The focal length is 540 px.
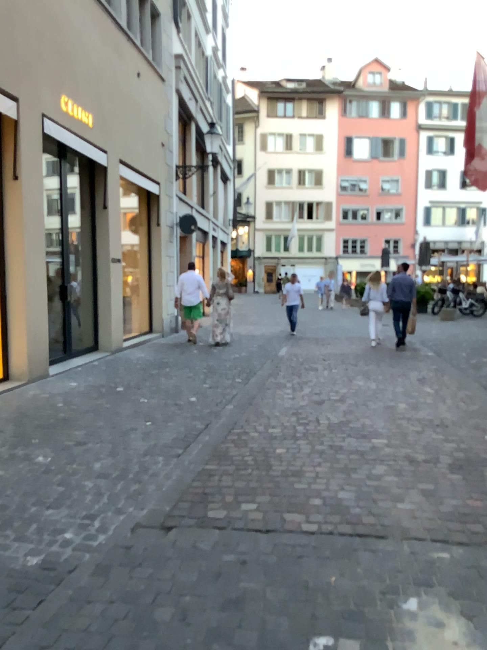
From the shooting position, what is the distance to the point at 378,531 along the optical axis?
2828 mm

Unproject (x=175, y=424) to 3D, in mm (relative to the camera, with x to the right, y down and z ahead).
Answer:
(-614, 966, 4879)

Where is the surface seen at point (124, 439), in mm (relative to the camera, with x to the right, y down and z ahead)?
(-984, 1010, 4461)

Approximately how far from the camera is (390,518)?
298cm

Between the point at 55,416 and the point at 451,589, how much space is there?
3.73 metres

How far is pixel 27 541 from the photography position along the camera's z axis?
2752 millimetres

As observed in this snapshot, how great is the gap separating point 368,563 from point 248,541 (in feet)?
1.98

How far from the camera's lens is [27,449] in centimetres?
412

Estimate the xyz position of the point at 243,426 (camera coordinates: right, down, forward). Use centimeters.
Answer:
(1, 97, 479)

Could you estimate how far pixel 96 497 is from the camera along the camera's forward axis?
3328mm

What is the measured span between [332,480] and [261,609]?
148 centimetres

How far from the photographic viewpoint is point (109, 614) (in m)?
2.15

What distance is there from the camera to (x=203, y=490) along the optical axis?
3.43 metres

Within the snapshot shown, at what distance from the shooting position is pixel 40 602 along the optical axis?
223 cm

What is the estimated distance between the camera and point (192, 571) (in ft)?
8.03
